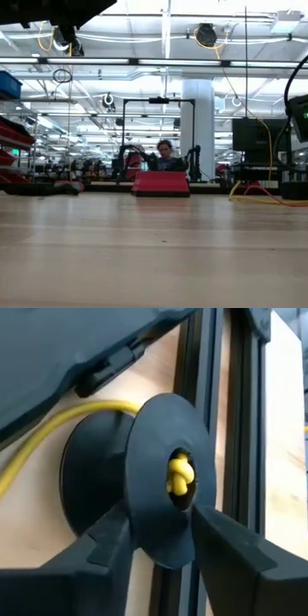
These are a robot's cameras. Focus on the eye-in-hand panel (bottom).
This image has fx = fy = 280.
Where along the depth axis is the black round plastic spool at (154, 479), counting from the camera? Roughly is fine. roughly 4 in
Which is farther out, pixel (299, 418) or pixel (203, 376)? pixel (299, 418)
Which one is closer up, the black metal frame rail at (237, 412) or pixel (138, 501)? pixel (138, 501)
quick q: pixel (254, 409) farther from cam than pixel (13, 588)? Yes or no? yes
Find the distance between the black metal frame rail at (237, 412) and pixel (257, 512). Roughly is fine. roughly 3 in
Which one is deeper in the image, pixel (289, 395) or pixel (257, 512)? pixel (289, 395)
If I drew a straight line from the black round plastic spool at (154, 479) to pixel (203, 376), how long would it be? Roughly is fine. roughly 4 in
